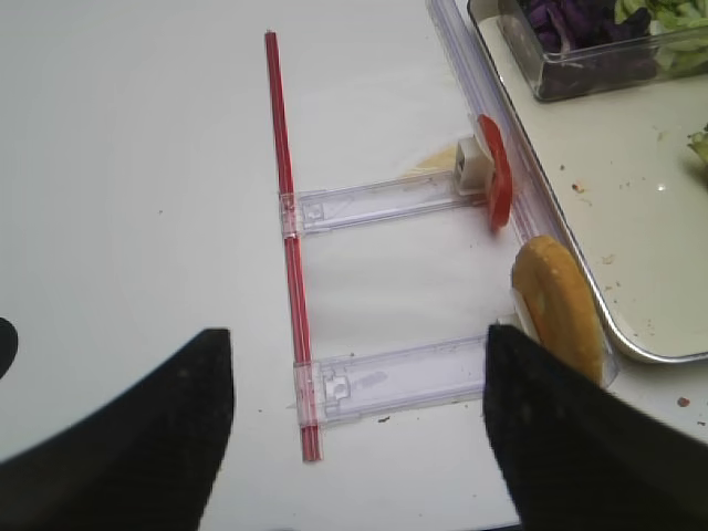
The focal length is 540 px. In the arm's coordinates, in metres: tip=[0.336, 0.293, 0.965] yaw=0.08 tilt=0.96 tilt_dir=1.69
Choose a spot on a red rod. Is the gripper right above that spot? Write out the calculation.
Red rod: pixel (295, 287)
Going straight down, the gripper lands at: (377, 502)
Gap right in the picture ≈ -0.051 m
Gap up in the picture ≈ 0.130 m
Picture right, in the arm's axes = (cos(yaw), sin(yaw)) = (cos(0.08), sin(0.08)) = (0.997, 0.080)
Picture up, in the arm's axes = (-sin(yaw), cos(yaw)) = (-0.080, 0.997)
Move = gap right × picture right + gap up × picture up = -0.051 × (0.997, 0.080) + 0.130 × (-0.080, 0.997) = (-0.061, 0.126) m
Goal = tip + move = (0.336, 0.293) + (-0.061, 0.126) = (0.275, 0.419) m
Length of the move = √((-0.061)² + 0.126²) = 0.140 m
Lined up (within 0.02 m)? 0.140 ≥ 0.02, so no
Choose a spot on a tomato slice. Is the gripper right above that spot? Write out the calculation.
Tomato slice: pixel (500, 193)
Going straight down, the gripper lands at: (377, 502)
Gap right in the picture ≈ 0.084 m
Gap up in the picture ≈ 0.170 m
Picture right, in the arm's axes = (cos(yaw), sin(yaw)) = (cos(0.08), sin(0.08)) = (0.997, 0.080)
Picture up, in the arm's axes = (-sin(yaw), cos(yaw)) = (-0.080, 0.997)
Move = gap right × picture right + gap up × picture up = 0.084 × (0.997, 0.080) + 0.170 × (-0.080, 0.997) = (0.070, 0.176) m
Goal = tip + move = (0.336, 0.293) + (0.070, 0.176) = (0.406, 0.469) m
Length of the move = √(0.070² + 0.176²) = 0.189 m
Lined up (within 0.02 m)? 0.189 ≥ 0.02, so no
